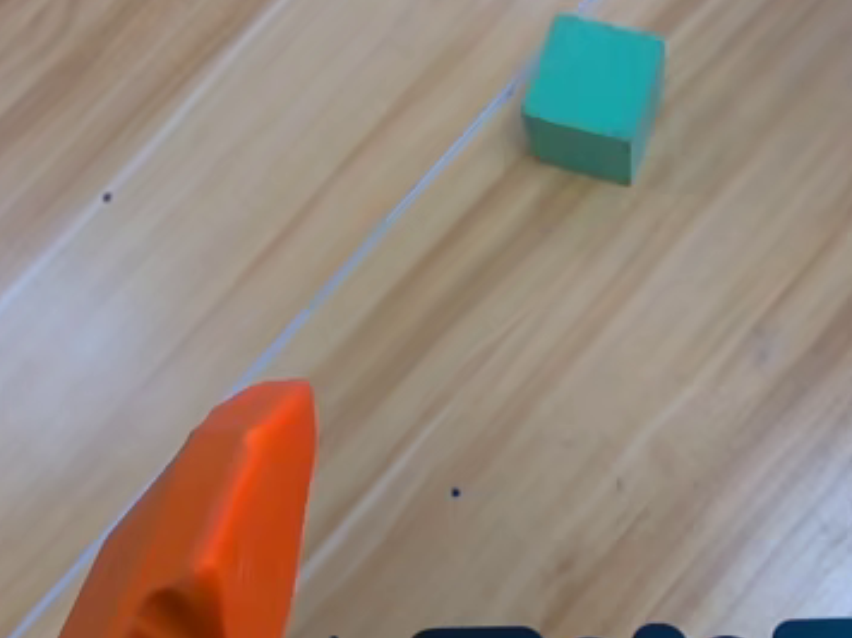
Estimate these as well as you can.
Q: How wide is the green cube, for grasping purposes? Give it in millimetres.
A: 43 mm
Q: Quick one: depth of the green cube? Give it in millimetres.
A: 323 mm
